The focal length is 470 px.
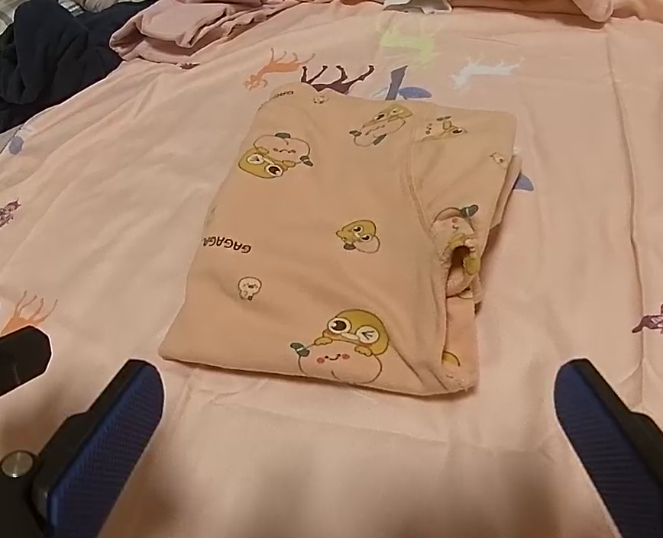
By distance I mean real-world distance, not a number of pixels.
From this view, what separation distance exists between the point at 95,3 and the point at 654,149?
36.66 inches

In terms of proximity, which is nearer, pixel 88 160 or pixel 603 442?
pixel 603 442

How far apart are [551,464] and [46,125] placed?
62.9 centimetres

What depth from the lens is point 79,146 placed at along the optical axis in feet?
1.496

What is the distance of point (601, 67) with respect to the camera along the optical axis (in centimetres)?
36.8

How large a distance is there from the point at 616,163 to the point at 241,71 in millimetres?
393

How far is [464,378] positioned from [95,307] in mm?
248

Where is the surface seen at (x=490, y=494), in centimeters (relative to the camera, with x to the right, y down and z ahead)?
(6.8, 10.2, 18.3)

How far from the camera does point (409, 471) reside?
19.9 cm

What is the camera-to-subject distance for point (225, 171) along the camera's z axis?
0.376 meters

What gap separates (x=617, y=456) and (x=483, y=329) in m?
0.170

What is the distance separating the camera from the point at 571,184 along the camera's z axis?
0.287 metres

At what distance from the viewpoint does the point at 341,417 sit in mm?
223

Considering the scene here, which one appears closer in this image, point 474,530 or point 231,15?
point 474,530

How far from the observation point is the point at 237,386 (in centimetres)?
24.5

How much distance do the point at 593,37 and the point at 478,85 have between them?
16.3 cm

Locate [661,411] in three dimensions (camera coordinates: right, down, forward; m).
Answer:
(0.161, 0.075, 0.183)

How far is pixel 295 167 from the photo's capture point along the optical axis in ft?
0.994

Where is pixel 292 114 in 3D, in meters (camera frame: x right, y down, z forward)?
(-0.030, -0.115, 0.336)

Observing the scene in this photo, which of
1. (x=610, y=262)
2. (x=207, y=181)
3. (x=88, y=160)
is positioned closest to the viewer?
(x=610, y=262)

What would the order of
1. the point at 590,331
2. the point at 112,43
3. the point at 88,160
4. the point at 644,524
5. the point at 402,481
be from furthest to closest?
the point at 112,43
the point at 88,160
the point at 590,331
the point at 402,481
the point at 644,524

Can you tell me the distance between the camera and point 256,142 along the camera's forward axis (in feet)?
1.024

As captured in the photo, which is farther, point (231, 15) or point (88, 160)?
point (231, 15)
